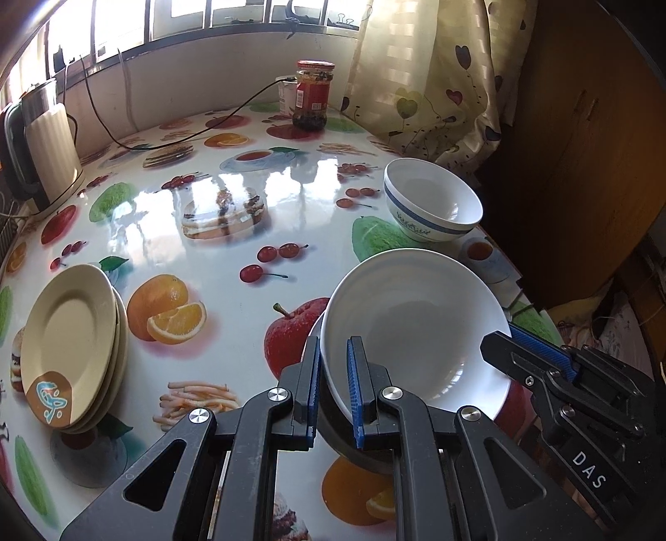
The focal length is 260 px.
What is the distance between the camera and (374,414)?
0.240 feet

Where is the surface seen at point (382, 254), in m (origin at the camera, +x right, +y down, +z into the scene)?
(0.029, -0.014, 0.144)

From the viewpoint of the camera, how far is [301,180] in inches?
12.14

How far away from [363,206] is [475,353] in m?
0.209

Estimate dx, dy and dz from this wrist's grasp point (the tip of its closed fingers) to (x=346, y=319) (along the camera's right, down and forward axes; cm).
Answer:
(0.9, -1.3, 0.4)

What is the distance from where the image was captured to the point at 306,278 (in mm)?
221

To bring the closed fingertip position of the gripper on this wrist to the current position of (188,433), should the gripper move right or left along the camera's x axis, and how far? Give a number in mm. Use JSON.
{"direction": "left", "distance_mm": 42}

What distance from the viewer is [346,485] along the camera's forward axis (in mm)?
128

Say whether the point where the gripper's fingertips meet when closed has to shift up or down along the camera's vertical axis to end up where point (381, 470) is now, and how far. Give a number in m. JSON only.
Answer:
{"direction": "down", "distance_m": 0.064}

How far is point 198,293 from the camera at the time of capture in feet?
0.645

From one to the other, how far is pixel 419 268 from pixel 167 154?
0.429 m

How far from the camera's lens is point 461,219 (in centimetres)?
24.5

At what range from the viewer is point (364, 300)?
5.56 inches

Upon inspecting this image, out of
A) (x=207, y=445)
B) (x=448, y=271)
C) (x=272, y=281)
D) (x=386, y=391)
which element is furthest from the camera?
(x=272, y=281)

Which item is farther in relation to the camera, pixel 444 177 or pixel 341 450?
pixel 444 177

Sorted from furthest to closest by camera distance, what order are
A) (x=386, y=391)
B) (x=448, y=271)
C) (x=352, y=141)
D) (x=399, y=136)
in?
(x=399, y=136) → (x=352, y=141) → (x=448, y=271) → (x=386, y=391)

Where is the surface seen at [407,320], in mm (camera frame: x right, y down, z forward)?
(47, 25, 152)

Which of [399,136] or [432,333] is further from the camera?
[399,136]

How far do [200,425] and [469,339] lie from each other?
151 millimetres

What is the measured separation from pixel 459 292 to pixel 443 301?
12 millimetres

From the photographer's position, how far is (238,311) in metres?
0.193

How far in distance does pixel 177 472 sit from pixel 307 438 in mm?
40

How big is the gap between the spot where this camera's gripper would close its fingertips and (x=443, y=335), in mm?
74

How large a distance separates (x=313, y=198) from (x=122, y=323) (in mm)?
239

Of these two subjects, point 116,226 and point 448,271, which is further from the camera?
point 116,226

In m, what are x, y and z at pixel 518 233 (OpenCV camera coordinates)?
(0.710, -0.173, 0.771)

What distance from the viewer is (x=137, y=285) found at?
0.190 meters
